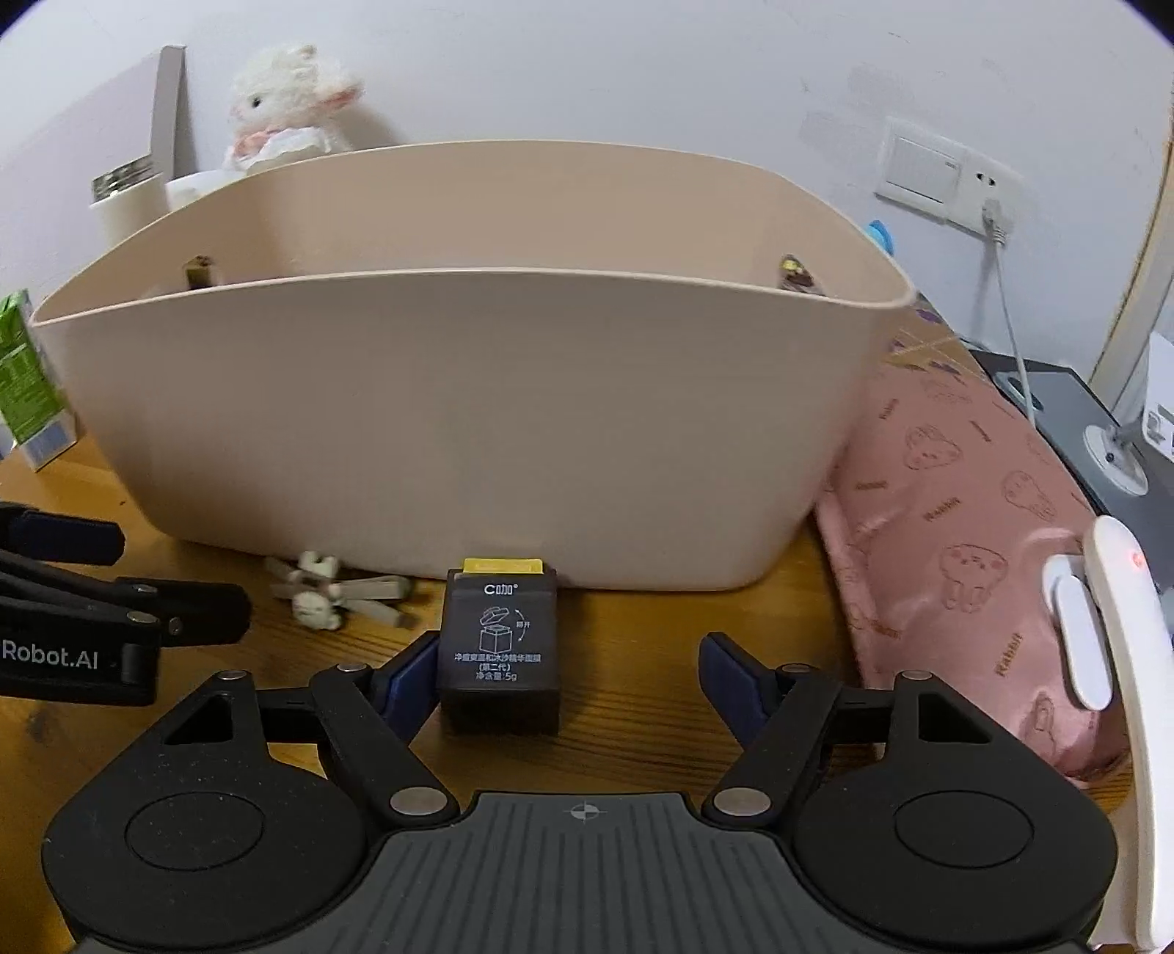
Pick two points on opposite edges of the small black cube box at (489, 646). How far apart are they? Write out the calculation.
Physical size ~ 2.7 cm
Opposite edges: (439, 646), (556, 646)
Apparent size = 556 - 439 = 117 px
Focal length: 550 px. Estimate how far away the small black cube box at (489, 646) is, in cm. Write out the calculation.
Distance from the camera = focal length * physical size / apparent size = 550 * 2.7 / 117 = 12.7 cm
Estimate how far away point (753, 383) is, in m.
0.11
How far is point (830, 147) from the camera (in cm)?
39.4
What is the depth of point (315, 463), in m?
0.14
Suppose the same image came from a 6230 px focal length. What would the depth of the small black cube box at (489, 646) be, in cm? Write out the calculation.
Distance from the camera = focal length * physical size / apparent size = 6230 * 2.7 / 117 = 143.8 cm
